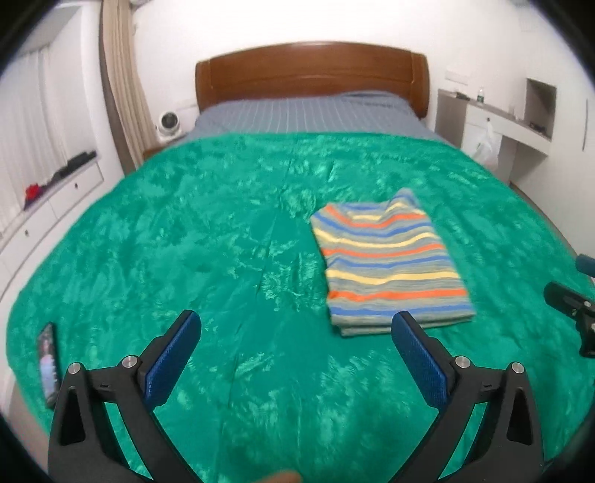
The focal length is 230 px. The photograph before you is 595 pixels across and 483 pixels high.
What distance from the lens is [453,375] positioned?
57mm

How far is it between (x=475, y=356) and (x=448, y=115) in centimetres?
178.6

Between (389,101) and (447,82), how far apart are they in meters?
0.73

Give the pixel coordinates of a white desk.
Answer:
(502,123)

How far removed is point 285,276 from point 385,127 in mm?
1009

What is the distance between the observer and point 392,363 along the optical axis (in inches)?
7.68

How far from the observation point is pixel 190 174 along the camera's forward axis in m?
0.61

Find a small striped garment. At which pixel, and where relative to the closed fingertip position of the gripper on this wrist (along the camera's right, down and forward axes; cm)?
(390, 260), offset (12.4, -1.8, 14.8)

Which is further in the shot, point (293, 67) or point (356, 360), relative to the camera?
point (293, 67)

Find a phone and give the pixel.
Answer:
(48, 363)

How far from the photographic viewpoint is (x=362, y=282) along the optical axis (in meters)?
0.26

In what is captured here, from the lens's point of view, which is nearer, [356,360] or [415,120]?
[356,360]

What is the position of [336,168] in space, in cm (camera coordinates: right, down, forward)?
(10.8, -20.3, 56.6)

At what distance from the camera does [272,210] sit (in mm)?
417

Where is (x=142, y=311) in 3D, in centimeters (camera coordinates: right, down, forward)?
(-20.6, 8.7, 25.4)

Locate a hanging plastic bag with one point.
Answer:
[487,145]

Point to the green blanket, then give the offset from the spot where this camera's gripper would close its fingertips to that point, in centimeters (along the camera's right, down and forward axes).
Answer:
[208,237], offset (-14.4, -5.1, 23.7)

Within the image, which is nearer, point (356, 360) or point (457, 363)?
point (457, 363)

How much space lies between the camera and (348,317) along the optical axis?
0.721ft

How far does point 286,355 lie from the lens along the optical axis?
0.21 metres

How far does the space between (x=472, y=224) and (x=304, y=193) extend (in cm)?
35.6

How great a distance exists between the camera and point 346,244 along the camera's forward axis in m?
0.31

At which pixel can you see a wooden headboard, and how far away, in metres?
(312, 74), 1.244 metres
